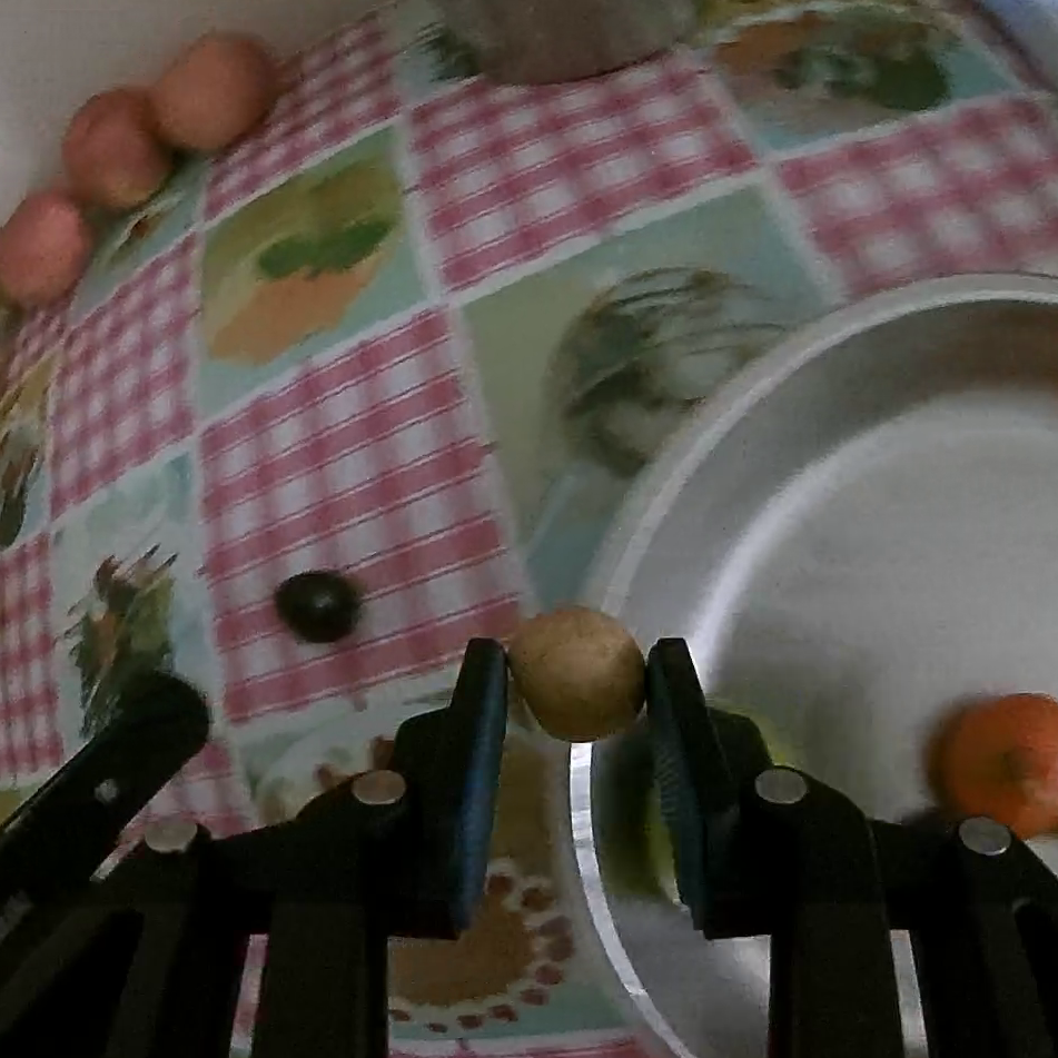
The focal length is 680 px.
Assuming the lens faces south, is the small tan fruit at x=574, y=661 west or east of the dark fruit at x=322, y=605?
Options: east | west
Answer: west
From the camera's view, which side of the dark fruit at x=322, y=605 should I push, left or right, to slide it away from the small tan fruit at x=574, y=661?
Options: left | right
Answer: right
